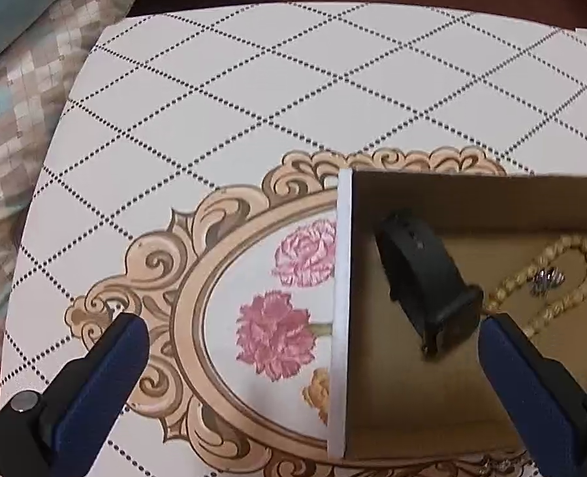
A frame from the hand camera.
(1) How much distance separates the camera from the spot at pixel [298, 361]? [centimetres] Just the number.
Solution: 21.0
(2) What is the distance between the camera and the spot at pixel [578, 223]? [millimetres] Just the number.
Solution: 199
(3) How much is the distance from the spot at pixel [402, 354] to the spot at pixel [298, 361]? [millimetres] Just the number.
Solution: 56
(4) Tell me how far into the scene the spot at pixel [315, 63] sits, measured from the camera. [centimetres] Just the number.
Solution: 27.3
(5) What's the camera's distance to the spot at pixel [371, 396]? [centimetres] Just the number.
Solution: 19.9
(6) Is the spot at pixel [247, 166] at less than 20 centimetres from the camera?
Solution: no
